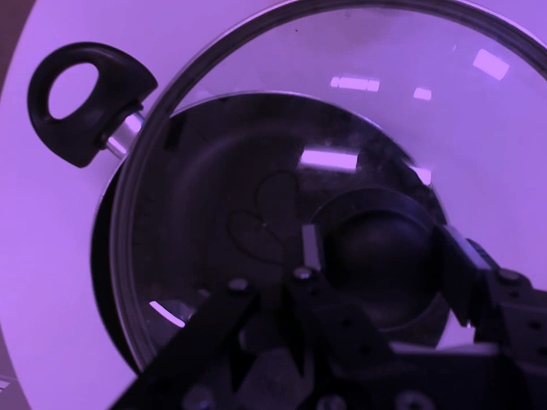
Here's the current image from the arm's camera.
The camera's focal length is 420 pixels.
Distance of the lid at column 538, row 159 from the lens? about 347 mm
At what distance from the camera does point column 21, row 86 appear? about 395 mm
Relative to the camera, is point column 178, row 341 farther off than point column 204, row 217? nope
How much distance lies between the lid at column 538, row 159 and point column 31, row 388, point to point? about 561 mm
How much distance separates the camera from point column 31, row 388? about 473 mm
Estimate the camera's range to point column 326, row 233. about 174 mm
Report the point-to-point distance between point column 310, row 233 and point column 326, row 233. about 21 mm
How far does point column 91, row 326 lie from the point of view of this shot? about 443 mm
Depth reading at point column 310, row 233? about 155 mm
